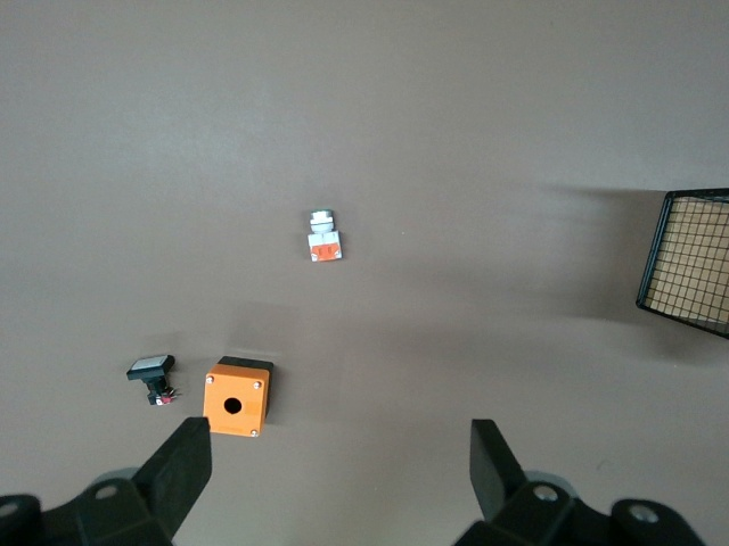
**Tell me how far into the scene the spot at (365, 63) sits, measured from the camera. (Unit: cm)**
53.8 cm

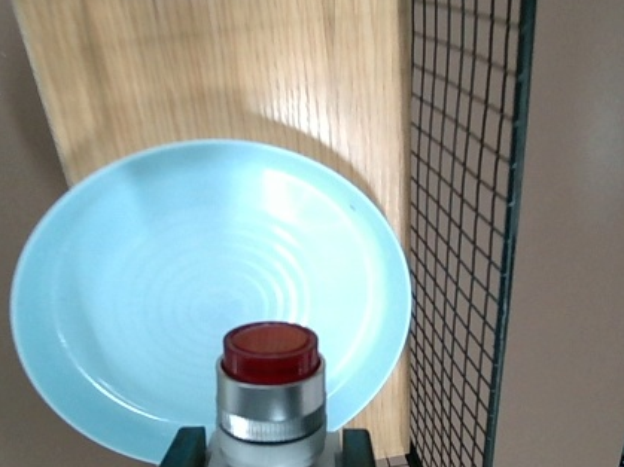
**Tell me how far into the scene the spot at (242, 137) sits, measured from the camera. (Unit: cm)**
25.4 cm

